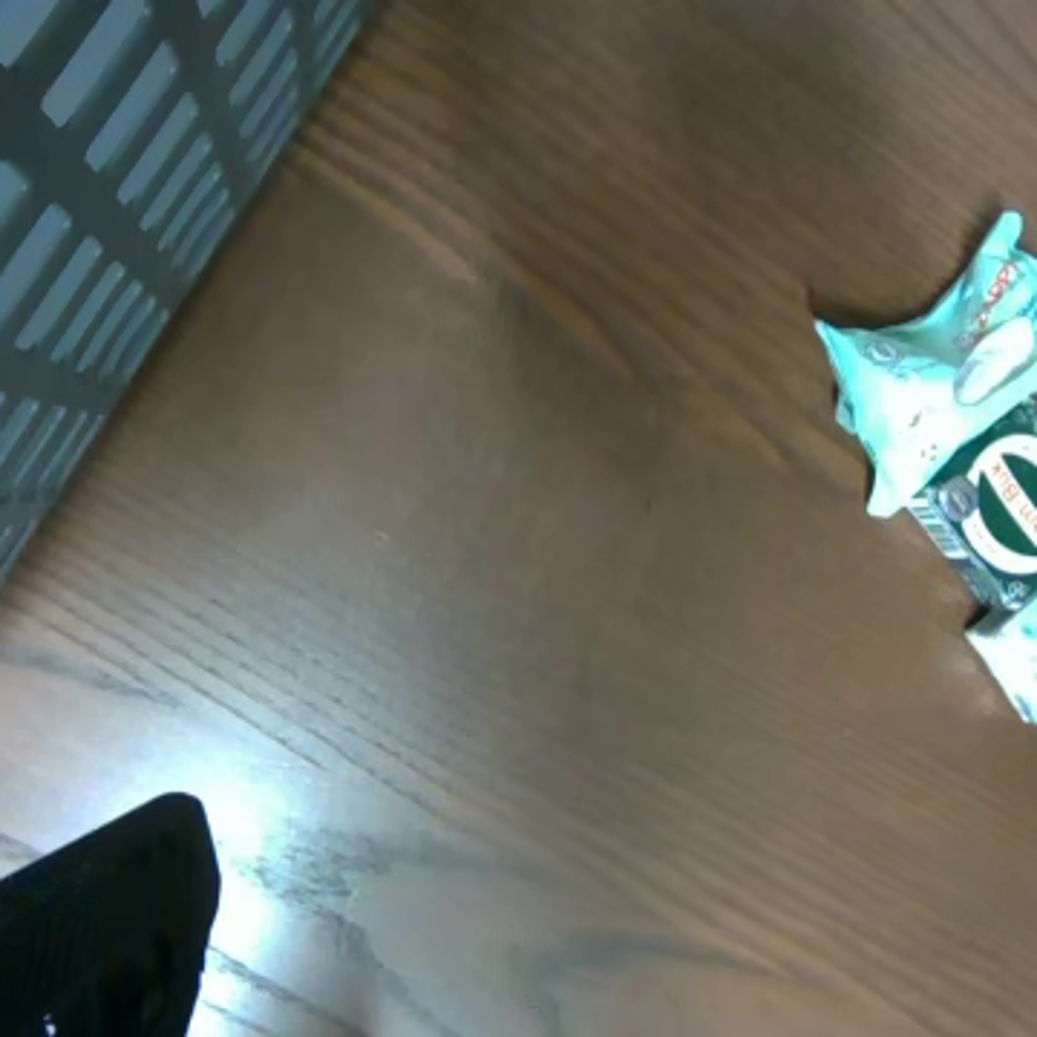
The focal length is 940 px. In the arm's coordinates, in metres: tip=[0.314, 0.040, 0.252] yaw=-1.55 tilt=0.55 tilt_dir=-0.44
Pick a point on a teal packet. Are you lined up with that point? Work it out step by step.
Teal packet: at (934, 373)
Going straight down, the gripper lands at: (468, 631)
Offset right in the picture ≈ 0.166 m
Offset up in the picture ≈ 0.099 m
Picture right, in the arm's axes = (cos(yaw), sin(yaw)) = (cos(-1.55), sin(-1.55)) = (0.021, -1.000)
Picture up, in the arm's axes = (-sin(yaw), cos(yaw)) = (1.000, 0.021)
Move = offset right × picture right + offset up × picture up = 0.166 × (0.021, -1.000) + 0.099 × (1.000, 0.021) = (0.102, -0.164) m
Goal = tip + move = (0.314, 0.040) + (0.102, -0.164) = (0.416, -0.124) m
Length of the move = √(0.102² + (-0.164)²) = 0.193 m
Lined up (within 0.02 m)? 0.193 ≥ 0.02, so no
